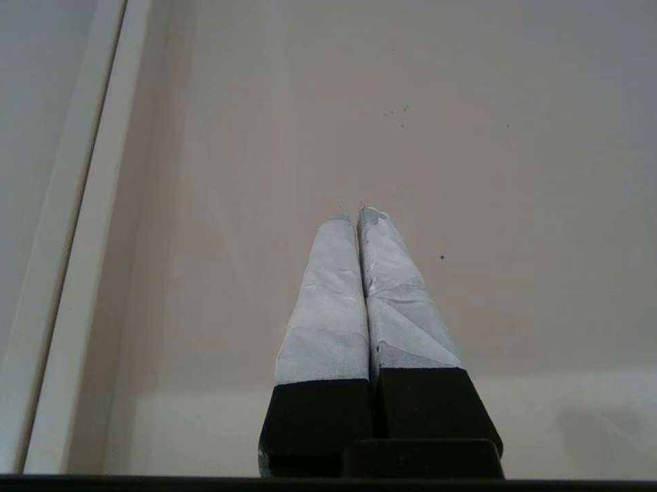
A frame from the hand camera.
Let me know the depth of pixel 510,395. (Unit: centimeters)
approx. 17 centimeters
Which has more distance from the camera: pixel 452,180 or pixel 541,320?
pixel 452,180
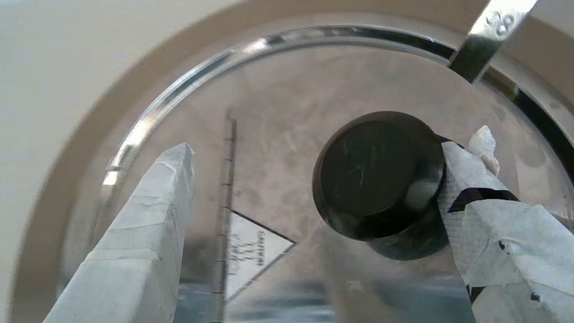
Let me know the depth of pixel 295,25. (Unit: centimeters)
approx. 22 centimeters
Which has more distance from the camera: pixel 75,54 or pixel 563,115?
pixel 75,54
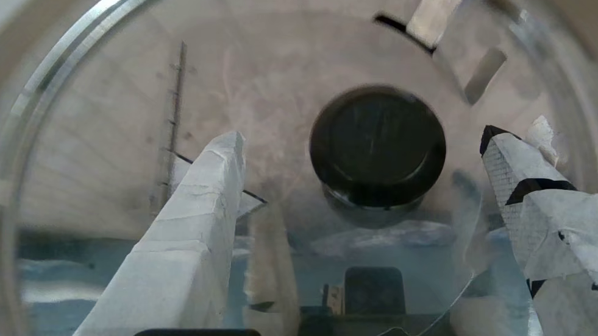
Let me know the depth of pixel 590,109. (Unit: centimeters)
approx. 14 centimeters
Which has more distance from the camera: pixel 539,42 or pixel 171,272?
pixel 539,42
